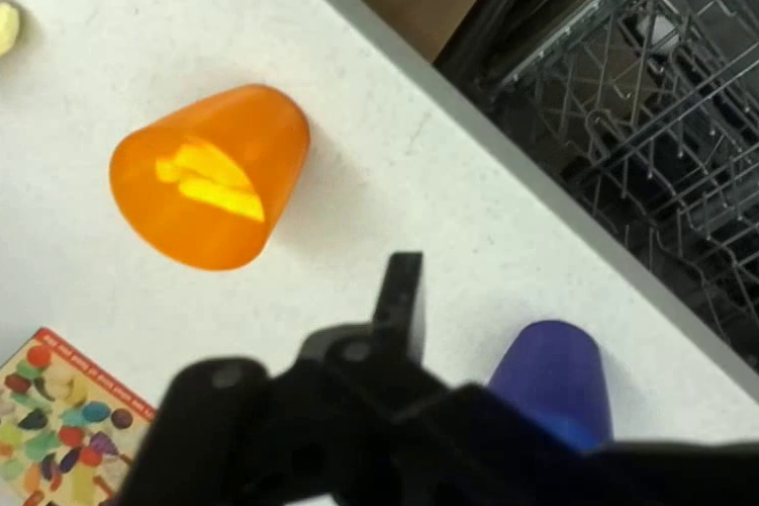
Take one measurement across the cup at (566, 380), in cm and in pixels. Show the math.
Real span ≈ 6.4 cm
Opposite edges: (511, 344), (610, 410)
Span in the image = sqrt((610 - 511)^2 + (410 - 344)^2) = 119 px
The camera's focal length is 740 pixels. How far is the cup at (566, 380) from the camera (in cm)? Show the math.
Distance from the camera = focal length * real span / span in the image = 740 * 6.4 / 119 = 39.8 cm
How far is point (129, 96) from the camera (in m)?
0.413
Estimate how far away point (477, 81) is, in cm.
54.7
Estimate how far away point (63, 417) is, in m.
0.509
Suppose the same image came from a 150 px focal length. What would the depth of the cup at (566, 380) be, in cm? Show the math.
Distance from the camera = focal length * real span / span in the image = 150 * 6.4 / 119 = 8.1 cm
